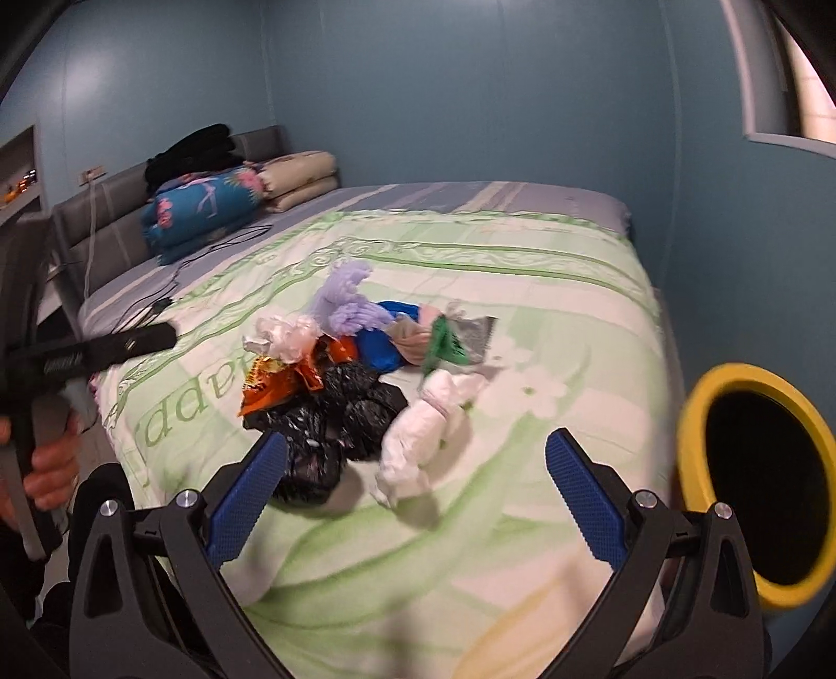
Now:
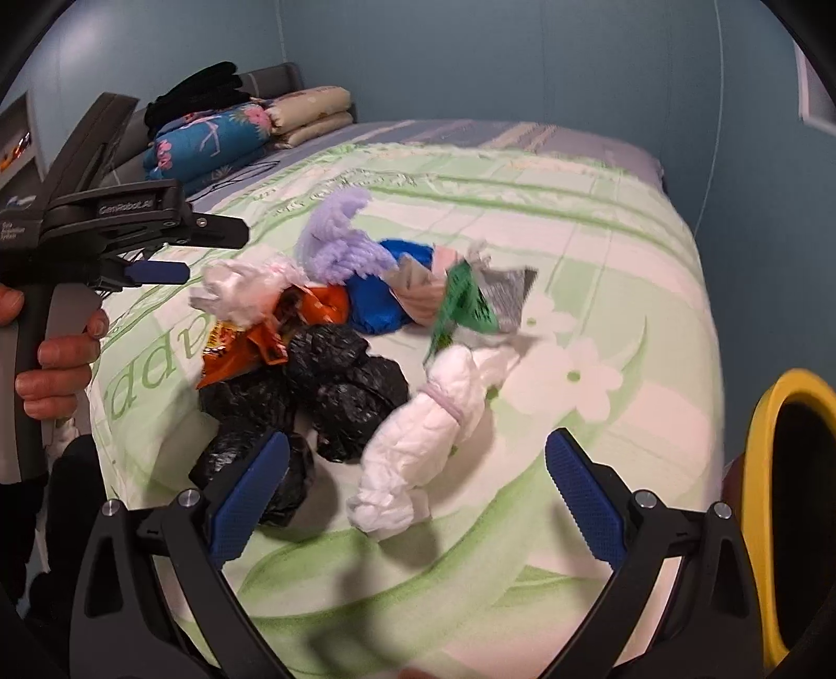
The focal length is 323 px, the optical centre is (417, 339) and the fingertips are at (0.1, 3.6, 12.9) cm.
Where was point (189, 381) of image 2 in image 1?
[223, 414]
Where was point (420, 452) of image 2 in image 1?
[420, 434]
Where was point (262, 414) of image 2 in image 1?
[302, 428]
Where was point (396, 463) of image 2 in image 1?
[405, 443]
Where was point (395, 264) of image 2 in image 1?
[393, 320]
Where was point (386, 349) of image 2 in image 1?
[389, 381]
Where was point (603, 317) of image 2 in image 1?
[553, 348]
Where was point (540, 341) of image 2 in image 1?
[503, 369]
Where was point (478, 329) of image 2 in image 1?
[455, 362]
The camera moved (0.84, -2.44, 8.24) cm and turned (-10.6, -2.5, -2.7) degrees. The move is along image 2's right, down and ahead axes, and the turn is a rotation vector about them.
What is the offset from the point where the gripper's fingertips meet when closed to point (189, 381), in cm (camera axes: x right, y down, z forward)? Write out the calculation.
Match in image 1: (223, 414)
Lens distortion: too large to triangulate
Depth by eye: about 24.8 cm
Right of the camera: about -21.6 cm
Down from the camera: about 4.0 cm
Offset = (right, down, depth) - fingertips = (-21.6, 4.0, 24.8) - (0.1, 3.6, 12.9) = (-21.7, 0.4, 11.9) cm
Is that point where the fingertips would close? no
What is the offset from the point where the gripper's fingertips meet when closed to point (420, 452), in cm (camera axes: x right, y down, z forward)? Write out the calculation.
Match in image 1: (420, 434)
Lens distortion: small
Corrected for the turn = (420, 434) rotated by (10.6, 2.5, 2.7) degrees = (431, 372)
Shift in y = 372 - 452 = -80 px
Pixels from centre = 372 - 339 = 33 px
Depth = (focal length * move down - pixels from centre * move ahead) / shift = (323 * (-2.44) - 33 * 8.24) / (-80) = (-788.12 - 271.92) / (-80) = -1060.04 / (-80) = 13.3 cm
Right of the camera: about 0.1 cm
Down from the camera: about 4.8 cm
Offset = (right, down, depth) - fingertips = (0.1, 4.8, 13.3) - (0.1, 3.6, 12.9) = (0.0, 1.2, 0.4) cm
Is that point where the fingertips would close? maybe
